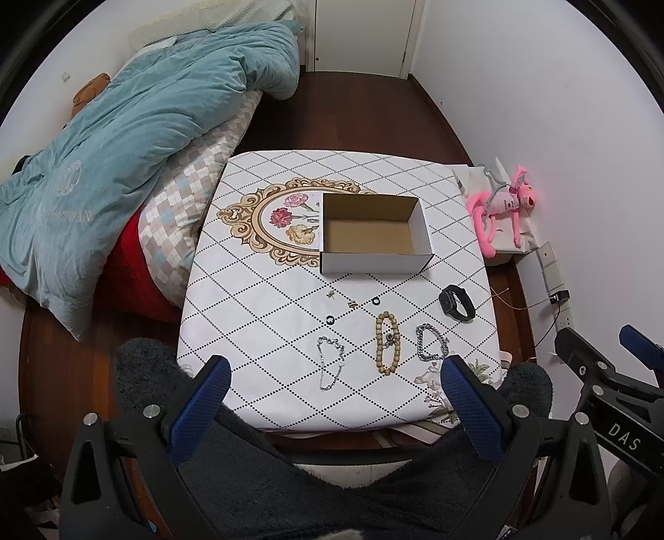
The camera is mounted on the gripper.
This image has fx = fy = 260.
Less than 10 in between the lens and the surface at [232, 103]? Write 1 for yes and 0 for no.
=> 0
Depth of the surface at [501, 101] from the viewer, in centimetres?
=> About 74.6 cm.
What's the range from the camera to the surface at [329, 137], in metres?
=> About 1.244 m.
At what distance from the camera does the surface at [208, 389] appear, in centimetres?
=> About 8.4 cm.
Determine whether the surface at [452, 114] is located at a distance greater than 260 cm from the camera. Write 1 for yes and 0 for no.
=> 0
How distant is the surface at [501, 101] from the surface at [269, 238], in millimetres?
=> About 1191 mm.
